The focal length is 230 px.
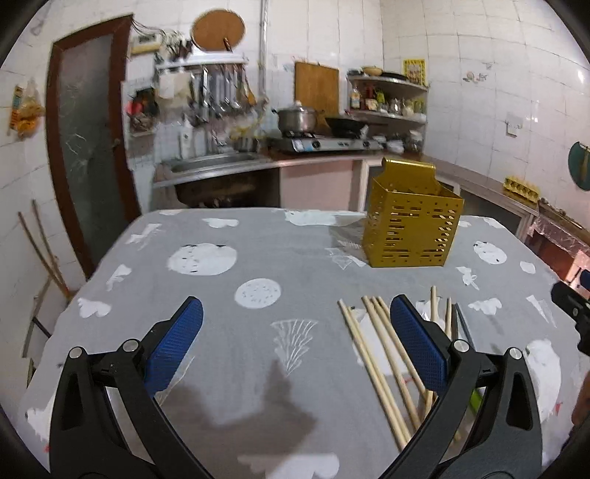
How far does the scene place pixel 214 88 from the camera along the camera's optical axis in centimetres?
116.1

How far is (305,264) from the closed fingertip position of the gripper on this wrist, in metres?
0.227

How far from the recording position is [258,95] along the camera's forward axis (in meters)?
1.346

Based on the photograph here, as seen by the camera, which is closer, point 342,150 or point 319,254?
point 319,254

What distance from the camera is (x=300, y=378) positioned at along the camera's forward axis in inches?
7.52

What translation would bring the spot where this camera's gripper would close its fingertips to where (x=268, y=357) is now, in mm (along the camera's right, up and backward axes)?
(-27, -93, -81)

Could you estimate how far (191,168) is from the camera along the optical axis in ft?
3.245

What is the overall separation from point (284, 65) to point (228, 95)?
1.657 feet

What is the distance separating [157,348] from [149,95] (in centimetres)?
143.6

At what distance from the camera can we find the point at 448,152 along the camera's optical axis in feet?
5.090

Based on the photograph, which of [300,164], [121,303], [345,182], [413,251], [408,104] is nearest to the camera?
[121,303]

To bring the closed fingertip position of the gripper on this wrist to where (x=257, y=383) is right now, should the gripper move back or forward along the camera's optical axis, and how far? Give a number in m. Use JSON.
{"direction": "forward", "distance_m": 0.053}

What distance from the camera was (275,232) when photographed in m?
0.440

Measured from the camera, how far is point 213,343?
8.67 inches

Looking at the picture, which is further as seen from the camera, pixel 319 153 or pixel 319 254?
pixel 319 153

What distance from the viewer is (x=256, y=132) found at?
146.2cm

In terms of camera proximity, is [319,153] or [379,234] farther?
[319,153]

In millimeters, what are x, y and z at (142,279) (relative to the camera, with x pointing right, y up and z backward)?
(-238, -70, -293)

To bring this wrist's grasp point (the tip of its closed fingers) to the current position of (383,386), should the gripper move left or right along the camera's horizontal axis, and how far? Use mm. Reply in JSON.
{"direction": "right", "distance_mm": 87}

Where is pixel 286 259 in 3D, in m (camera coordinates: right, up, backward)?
(-0.014, -0.039, -0.366)

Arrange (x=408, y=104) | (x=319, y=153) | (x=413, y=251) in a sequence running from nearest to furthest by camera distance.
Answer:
(x=413, y=251) → (x=319, y=153) → (x=408, y=104)

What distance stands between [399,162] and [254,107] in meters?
1.346

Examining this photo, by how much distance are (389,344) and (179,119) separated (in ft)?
5.046

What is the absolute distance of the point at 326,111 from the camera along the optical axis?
1673 millimetres

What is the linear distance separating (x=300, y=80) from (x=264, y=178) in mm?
927

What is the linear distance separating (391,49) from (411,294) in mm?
2494

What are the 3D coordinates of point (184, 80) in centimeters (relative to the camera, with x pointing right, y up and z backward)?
(-63.6, 88.2, -97.2)
